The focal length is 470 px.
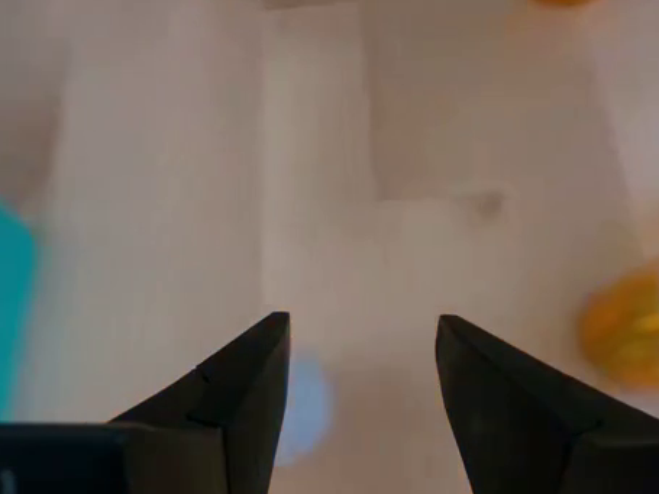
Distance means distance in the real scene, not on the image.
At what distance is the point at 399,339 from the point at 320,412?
0.039 m

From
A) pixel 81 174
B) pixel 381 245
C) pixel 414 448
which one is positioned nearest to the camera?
pixel 414 448

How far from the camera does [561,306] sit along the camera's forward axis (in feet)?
0.567

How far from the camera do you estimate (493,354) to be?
0.268 feet

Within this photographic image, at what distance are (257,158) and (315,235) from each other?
0.145 ft

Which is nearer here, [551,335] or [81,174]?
[551,335]

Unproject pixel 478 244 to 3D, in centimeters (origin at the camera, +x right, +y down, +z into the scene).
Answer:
(5.8, -0.1, 18.3)

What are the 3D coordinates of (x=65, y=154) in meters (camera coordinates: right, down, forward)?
(-0.120, -0.042, 0.212)

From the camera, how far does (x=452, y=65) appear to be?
210 mm

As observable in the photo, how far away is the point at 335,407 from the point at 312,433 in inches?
0.48

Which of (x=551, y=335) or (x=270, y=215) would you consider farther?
(x=270, y=215)

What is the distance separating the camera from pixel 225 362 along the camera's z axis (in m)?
0.077

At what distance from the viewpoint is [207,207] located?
197mm

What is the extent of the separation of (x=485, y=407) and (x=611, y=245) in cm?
13.0

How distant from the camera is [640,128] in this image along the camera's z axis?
193 mm

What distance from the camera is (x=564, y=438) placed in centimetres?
5.9

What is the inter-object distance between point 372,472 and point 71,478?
0.471 ft

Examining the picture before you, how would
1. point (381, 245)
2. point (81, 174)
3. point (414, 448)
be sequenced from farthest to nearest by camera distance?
point (81, 174), point (381, 245), point (414, 448)

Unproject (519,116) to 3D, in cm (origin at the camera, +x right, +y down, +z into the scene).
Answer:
(8.0, -5.5, 19.9)

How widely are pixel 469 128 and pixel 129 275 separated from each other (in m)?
0.154

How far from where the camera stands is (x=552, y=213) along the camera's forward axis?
18.4cm

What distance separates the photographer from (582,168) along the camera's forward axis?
7.44 inches

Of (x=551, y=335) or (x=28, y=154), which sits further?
(x=28, y=154)
